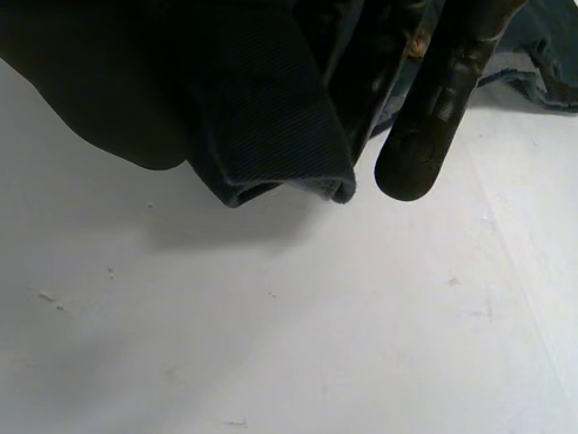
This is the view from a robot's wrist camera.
What's the distance from my viewpoint to point <553, 353> (mm)?
Answer:
242
Depth estimate for point <39, 106>, please. Measure in mm.
Answer:
120
Need depth of point <206, 316> from the camera. Measure in mm.
Answer:
137
camera distance: point <14, 98> less than point <324, 220>?
Answer:
yes
For my depth test, please say which of point <509, 375> and point <303, 349> is the farther object.
Answer:
point <509, 375>
What's the length of the vector from point <553, 353> to point <324, 220> (mm)?
Answer:
154
I'm wondering how far point <509, 375> is from point <14, 98>. Measure in mm.
Answer:
223
